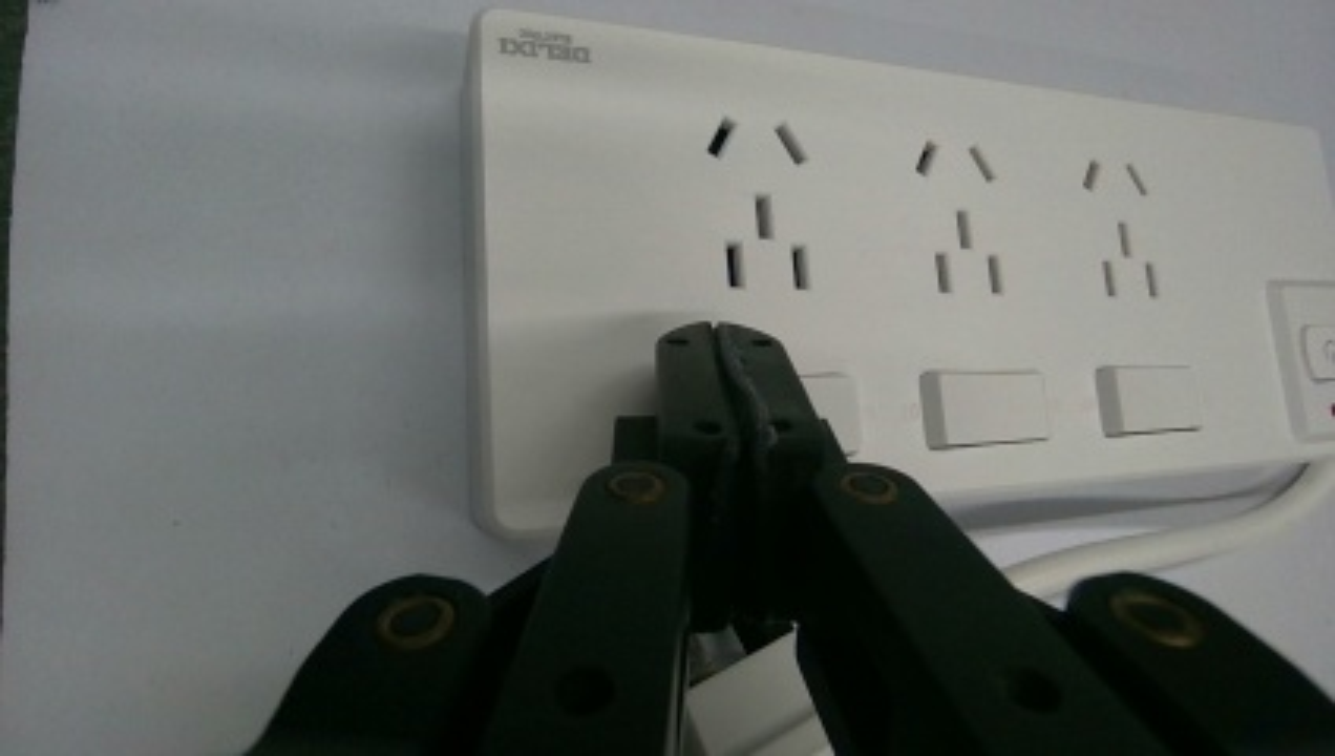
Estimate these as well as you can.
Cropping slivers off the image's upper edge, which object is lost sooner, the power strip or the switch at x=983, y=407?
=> the power strip
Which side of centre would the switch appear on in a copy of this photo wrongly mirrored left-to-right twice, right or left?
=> right
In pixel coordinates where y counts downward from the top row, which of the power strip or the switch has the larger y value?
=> the switch
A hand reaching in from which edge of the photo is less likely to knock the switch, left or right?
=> left
